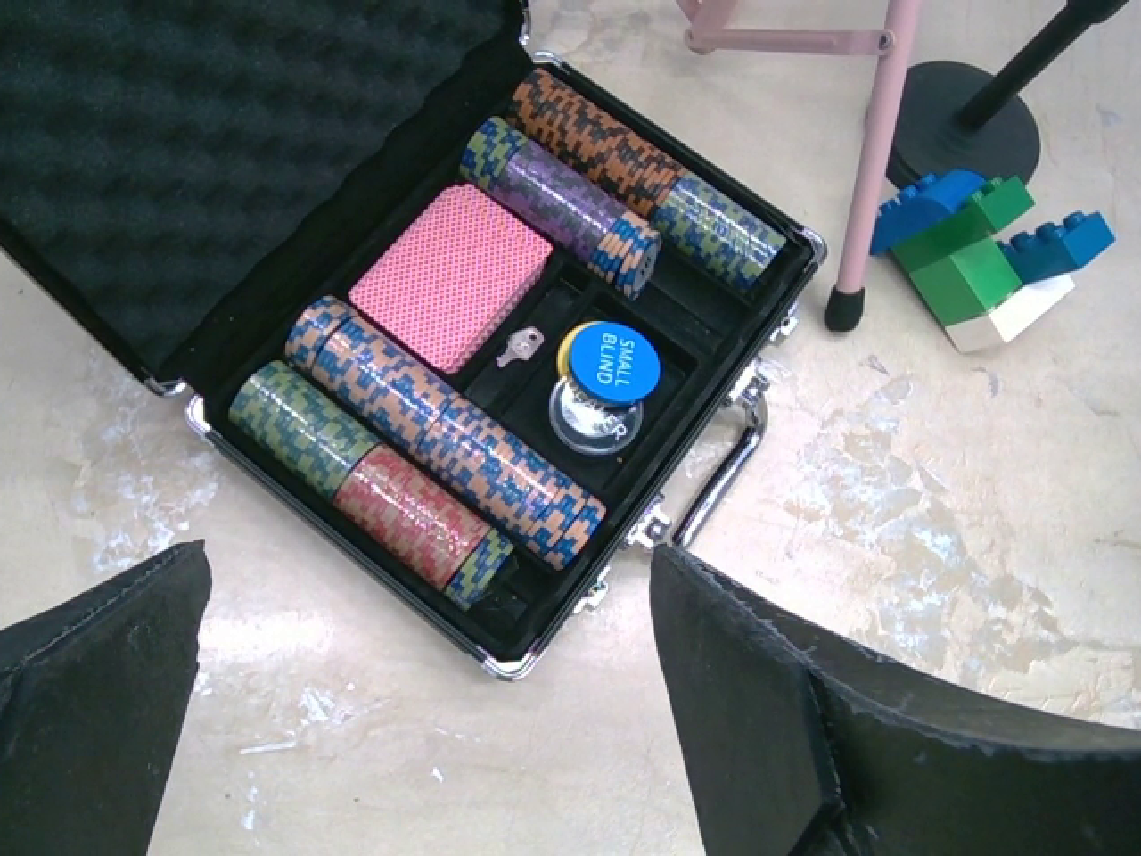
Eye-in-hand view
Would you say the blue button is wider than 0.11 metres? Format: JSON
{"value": false}

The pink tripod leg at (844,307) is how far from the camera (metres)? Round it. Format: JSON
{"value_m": 0.43}

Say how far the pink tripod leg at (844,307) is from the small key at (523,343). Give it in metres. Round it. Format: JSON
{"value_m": 0.19}

